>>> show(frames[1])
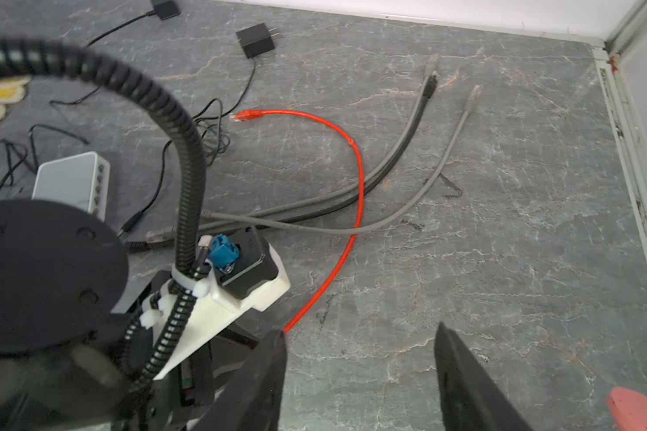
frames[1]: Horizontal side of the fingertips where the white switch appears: left
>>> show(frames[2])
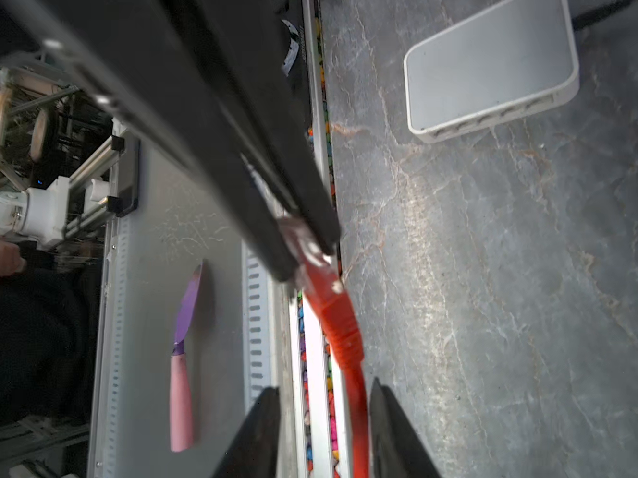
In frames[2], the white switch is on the right.
